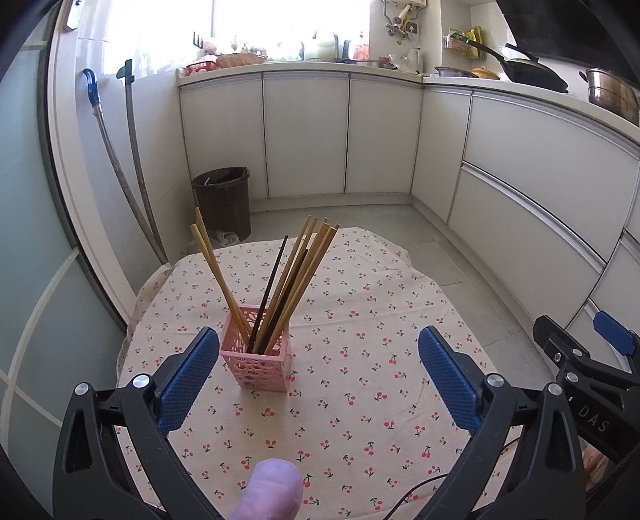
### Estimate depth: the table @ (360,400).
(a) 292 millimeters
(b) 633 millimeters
(a) 292 millimeters

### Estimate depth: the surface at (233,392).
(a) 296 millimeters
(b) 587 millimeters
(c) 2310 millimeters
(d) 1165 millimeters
(a) 296 millimeters

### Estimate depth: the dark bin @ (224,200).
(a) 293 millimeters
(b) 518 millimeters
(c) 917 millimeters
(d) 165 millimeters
(c) 917 millimeters

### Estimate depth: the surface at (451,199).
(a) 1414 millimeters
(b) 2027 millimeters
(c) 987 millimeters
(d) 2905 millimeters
(c) 987 millimeters

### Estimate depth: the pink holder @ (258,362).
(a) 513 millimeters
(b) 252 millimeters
(b) 252 millimeters

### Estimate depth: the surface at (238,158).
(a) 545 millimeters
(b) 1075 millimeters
(b) 1075 millimeters

